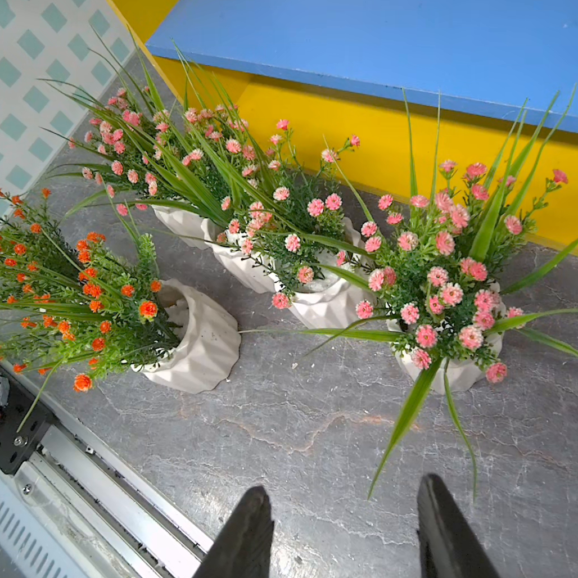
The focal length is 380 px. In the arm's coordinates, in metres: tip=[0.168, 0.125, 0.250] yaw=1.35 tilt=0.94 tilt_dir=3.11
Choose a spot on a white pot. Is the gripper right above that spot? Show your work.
White pot: pixel (200, 361)
Spot straight below the gripper: (412, 503)
Offset right in the picture ≈ -0.181 m
Offset up in the picture ≈ 0.109 m
Picture right, in the arm's axes = (cos(yaw), sin(yaw)) = (cos(1.35), sin(1.35)) = (0.219, 0.976)
Picture up, in the arm's axes = (-sin(yaw), cos(yaw)) = (-0.976, 0.219)
Move = offset right × picture right + offset up × picture up = -0.181 × (0.219, 0.976) + 0.109 × (-0.976, 0.219) = (-0.146, -0.153) m
Goal = tip + move = (0.168, 0.125) + (-0.146, -0.153) = (0.022, -0.028) m
Distance to move = √((-0.146)² + (-0.153)²) = 0.211 m
Lined up (within 0.02 m)? 0.211 ≥ 0.02, so no
